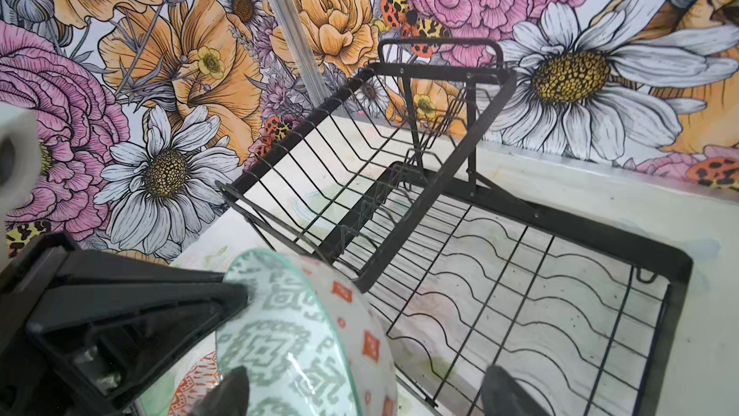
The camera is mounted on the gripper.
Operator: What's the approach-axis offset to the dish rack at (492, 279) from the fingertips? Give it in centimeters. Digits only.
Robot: 26.3
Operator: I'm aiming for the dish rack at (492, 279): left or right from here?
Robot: right
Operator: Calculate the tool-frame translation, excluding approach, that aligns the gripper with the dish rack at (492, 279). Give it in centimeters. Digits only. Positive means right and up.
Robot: 17.9, -17.0
